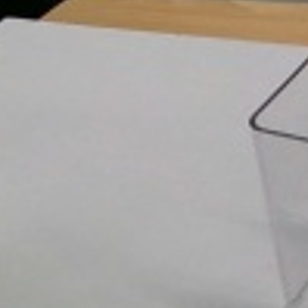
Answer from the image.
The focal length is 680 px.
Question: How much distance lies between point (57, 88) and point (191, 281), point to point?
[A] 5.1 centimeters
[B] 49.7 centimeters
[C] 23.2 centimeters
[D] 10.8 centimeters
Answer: [C]

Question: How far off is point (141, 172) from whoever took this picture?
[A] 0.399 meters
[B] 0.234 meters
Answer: [A]

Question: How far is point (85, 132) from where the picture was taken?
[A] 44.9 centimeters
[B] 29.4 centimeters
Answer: [A]

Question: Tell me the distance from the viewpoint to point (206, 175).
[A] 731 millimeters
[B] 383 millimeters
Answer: [B]

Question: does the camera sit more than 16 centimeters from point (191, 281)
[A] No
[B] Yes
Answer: [B]

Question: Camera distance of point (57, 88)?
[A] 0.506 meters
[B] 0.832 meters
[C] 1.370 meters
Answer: [A]

